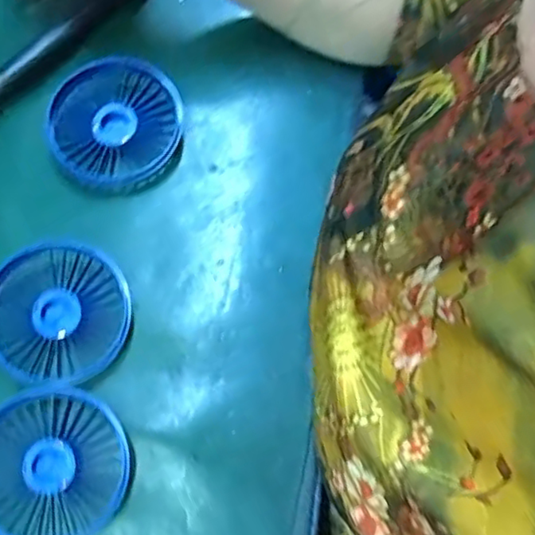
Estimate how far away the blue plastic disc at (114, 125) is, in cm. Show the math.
Endpoints: (45, 128), (184, 128)
Physical size ≈ 9.3 cm
Apparent size = 184 - 45 = 139 px
Focal length ≈ 620 px
Depth = focal length * physical size / apparent size = 620 * 9.3 / 139 = 41.5 cm
